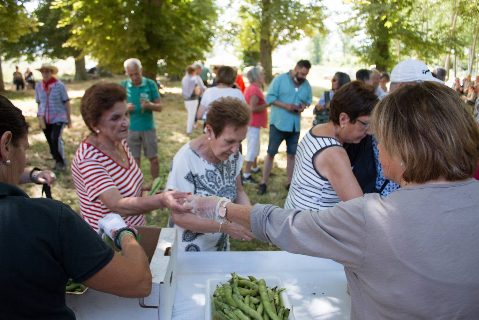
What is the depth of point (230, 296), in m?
1.572
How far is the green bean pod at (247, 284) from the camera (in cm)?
170.5
